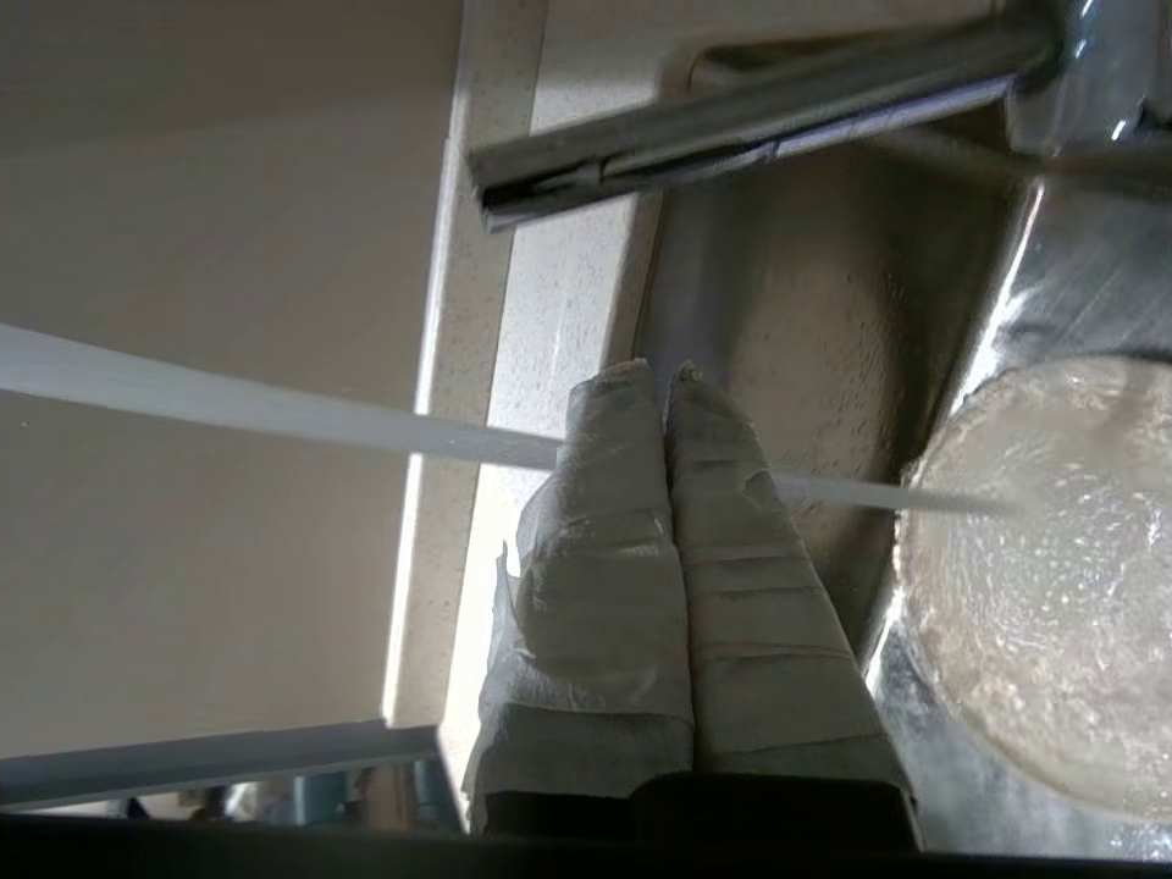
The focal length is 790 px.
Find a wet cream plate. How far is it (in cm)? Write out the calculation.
Location: (1126, 587)
Endpoints: (1125, 358), (1125, 817)
Size in pixels = 817 - 358 = 459 px
Actual size ≈ 19.8 cm
Distance = focal length × actual size / size in pixels = 790 × 19.8 / 459 = 34.1 cm
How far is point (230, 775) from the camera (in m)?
0.610
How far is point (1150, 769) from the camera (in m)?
0.325
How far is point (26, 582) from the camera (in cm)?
48.8
